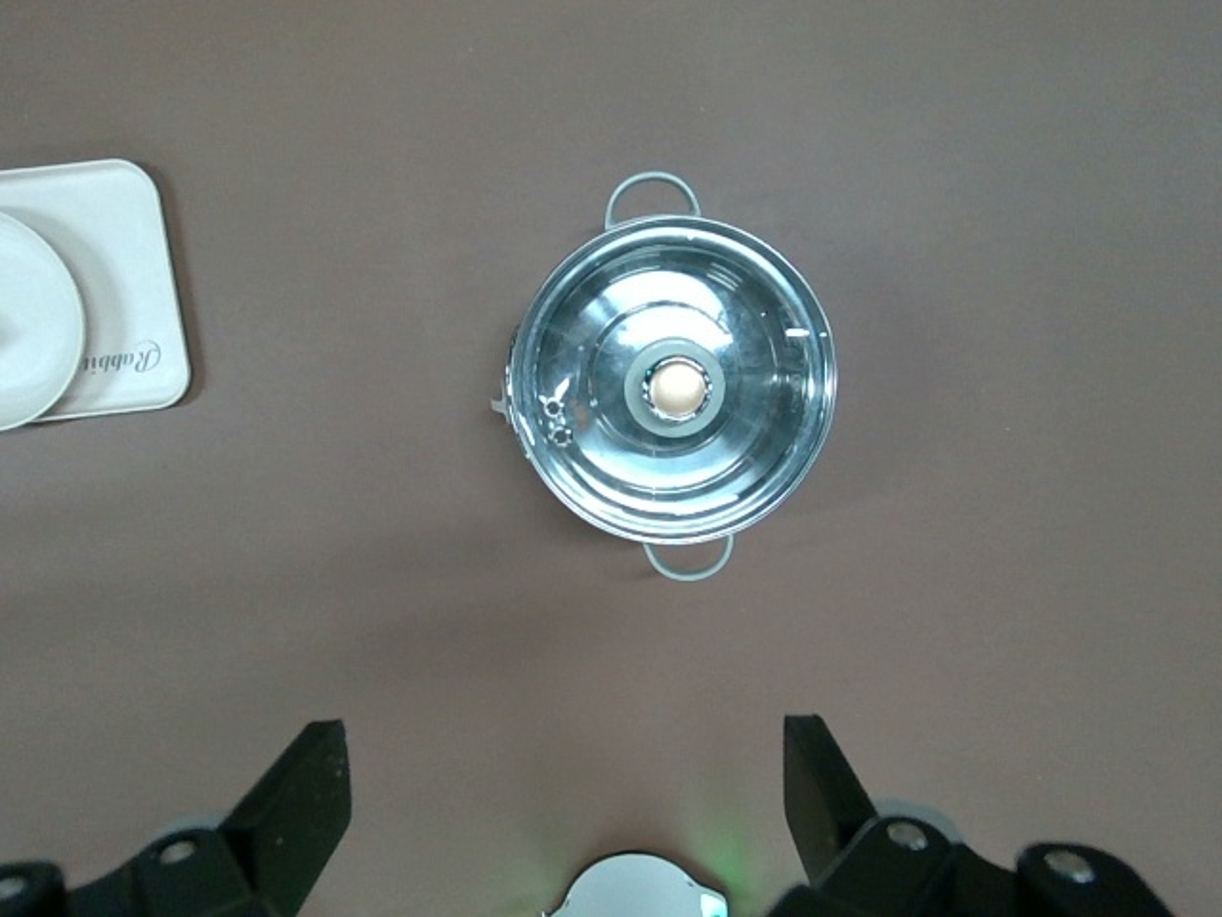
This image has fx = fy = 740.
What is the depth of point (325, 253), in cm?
66.1
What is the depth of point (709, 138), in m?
0.644
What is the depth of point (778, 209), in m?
0.651
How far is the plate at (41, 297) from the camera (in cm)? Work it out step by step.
Actual span ≈ 15.7 cm
Edges: (42, 239), (42, 413)
Span in pixels = 413 - 239 = 174 px
Depth = focal length · actual span / span in pixels = 740 · 15.7 / 174 = 66.8 cm
